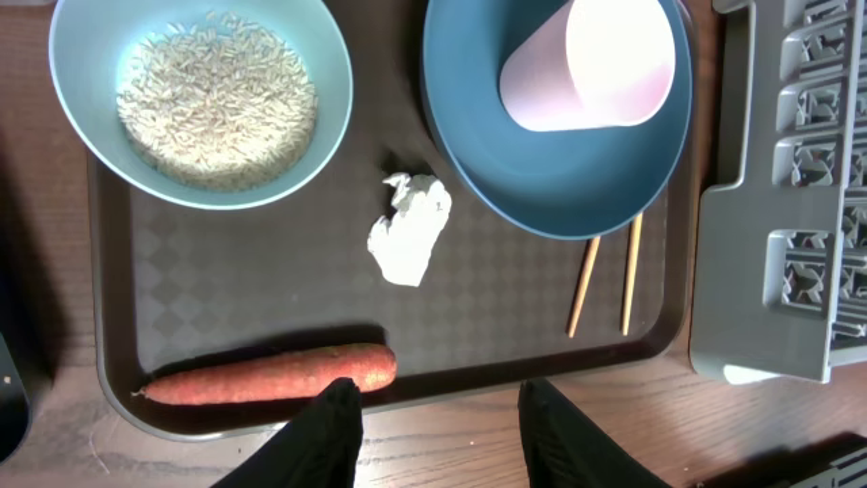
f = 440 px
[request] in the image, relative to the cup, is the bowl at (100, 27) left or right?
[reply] Left
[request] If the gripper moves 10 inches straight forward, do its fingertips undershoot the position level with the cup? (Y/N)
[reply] N
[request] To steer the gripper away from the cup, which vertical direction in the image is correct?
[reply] Down
